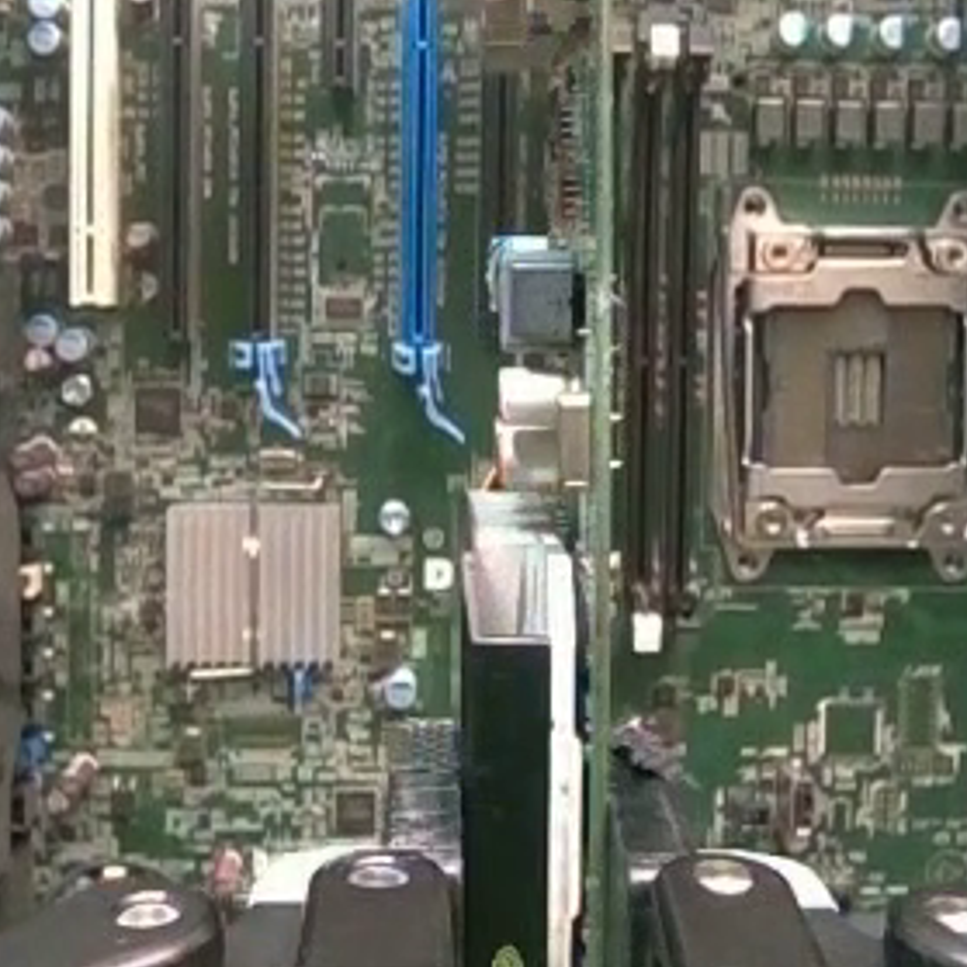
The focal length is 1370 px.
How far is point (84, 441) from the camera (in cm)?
35.3
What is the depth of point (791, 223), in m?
0.36
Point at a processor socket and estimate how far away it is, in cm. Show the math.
Position in the image: (861, 330)
Opposite edges: (857, 230), (857, 549)
Size in pixels = 549 - 230 = 319 px
Actual size: about 8.4 cm
Distance from the camera = focal length * actual size / size in pixels = 1370 * 8.4 / 319 = 36.1 cm
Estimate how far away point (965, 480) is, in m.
0.36
